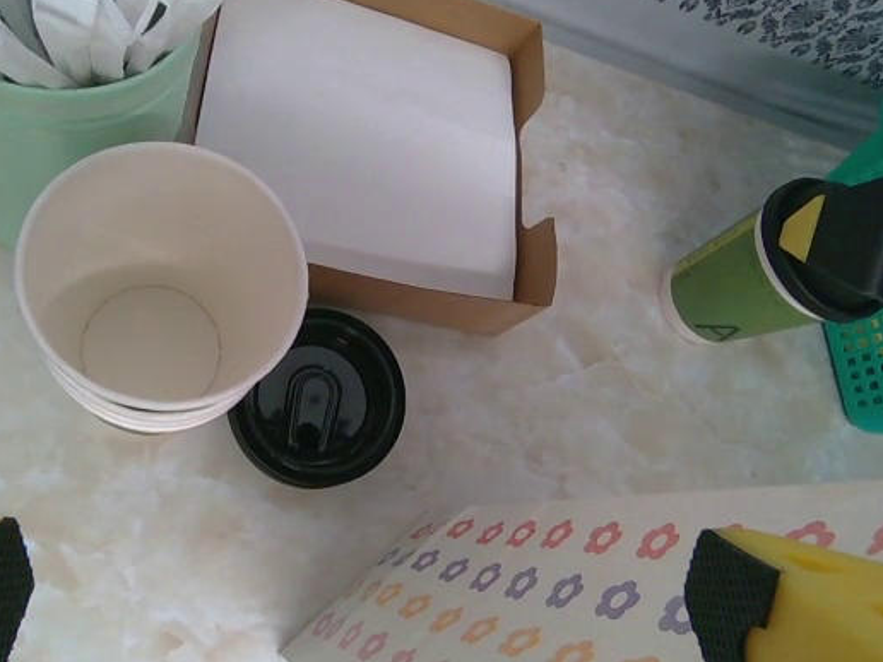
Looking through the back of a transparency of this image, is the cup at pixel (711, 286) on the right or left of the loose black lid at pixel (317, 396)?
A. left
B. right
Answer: A
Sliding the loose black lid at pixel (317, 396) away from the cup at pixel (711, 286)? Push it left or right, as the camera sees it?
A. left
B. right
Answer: A
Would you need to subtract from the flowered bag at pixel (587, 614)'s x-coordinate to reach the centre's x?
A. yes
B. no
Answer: A
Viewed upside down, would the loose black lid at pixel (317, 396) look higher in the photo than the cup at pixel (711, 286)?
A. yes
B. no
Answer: A
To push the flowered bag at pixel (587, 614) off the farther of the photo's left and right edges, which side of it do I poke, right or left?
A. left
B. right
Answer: B
